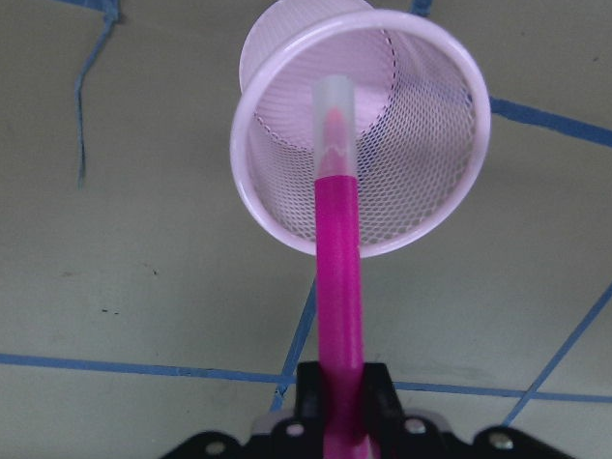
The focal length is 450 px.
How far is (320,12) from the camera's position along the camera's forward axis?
0.214m

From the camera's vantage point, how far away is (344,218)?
15.2cm

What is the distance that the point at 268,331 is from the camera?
333 mm

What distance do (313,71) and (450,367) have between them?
0.921 ft

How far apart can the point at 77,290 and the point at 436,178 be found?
234 millimetres

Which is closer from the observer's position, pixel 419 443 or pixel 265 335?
pixel 419 443

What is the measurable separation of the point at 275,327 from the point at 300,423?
0.714 ft

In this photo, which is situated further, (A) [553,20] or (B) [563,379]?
(B) [563,379]

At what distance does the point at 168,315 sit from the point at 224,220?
0.284 ft

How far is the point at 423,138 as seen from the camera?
7.69 inches

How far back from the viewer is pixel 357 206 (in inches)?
6.15

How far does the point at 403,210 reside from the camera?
0.615 feet

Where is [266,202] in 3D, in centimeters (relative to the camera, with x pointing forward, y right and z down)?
(16.9, -1.5, -1.0)

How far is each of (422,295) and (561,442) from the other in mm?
306

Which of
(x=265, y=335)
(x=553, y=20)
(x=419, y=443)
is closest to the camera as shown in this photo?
(x=419, y=443)

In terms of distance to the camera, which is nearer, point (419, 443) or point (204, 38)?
point (419, 443)

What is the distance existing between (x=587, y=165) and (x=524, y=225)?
0.176ft

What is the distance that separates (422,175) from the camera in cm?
18.9

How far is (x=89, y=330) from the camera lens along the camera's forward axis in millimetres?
309

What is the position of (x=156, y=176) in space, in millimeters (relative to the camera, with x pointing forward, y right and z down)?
(253, -84, -30)

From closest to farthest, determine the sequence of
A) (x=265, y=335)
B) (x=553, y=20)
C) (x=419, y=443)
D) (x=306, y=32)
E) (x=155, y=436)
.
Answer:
1. (x=419, y=443)
2. (x=306, y=32)
3. (x=553, y=20)
4. (x=265, y=335)
5. (x=155, y=436)

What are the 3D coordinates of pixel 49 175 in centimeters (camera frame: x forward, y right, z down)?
(24.5, -13.9, -2.9)

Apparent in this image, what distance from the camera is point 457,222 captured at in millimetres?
300
